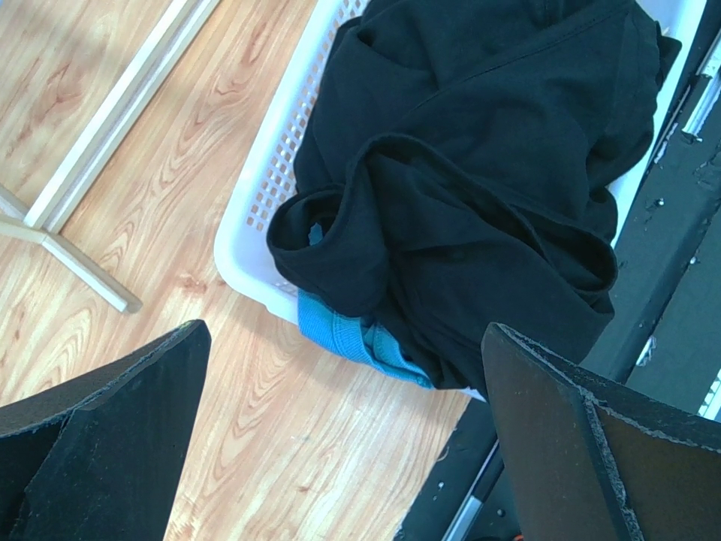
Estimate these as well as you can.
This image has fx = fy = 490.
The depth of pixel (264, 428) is 18 in.
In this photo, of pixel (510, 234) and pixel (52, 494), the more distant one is pixel (510, 234).
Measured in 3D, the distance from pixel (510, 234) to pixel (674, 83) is 7 in.
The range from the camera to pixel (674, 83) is 13 in.
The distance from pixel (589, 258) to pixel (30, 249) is 22 in.
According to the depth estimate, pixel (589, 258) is 11 in from the camera.
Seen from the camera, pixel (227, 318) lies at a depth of 19 in.
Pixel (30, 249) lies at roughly 21 in from the camera.
